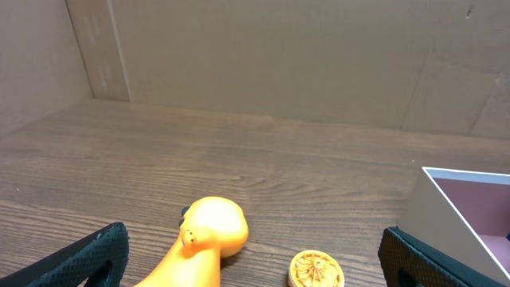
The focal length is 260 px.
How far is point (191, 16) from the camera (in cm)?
53.4
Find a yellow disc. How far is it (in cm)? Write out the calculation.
Pixel: (316, 269)
Opposite edges: (289, 268), (340, 268)
Apparent size = 340 - 289 = 51 px
Real size: about 4.9 cm
Distance from the camera = focal length * real size / apparent size = 260 * 4.9 / 51 = 25.0 cm
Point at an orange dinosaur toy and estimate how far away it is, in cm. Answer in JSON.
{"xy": [209, 238], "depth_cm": 22.1}
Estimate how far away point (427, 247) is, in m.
0.075
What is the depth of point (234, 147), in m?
0.487
